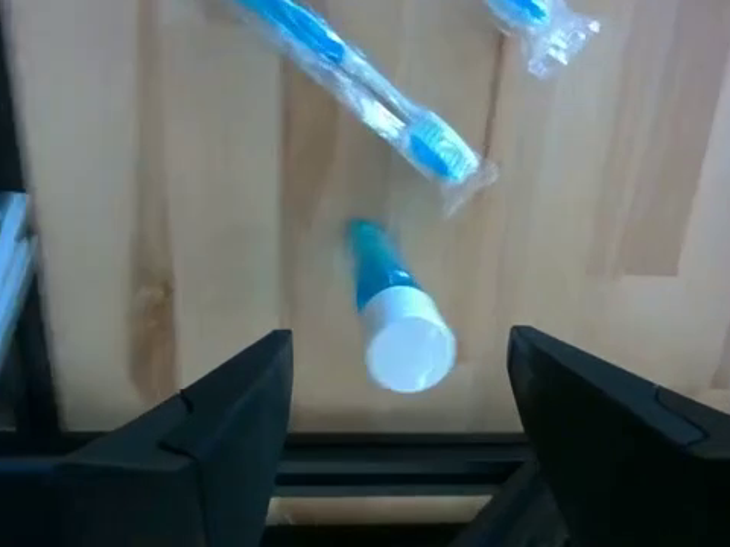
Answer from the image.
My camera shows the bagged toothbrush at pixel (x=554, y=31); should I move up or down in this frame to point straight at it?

up

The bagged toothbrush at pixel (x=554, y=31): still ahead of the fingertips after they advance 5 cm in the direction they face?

yes

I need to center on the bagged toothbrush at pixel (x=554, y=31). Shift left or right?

right

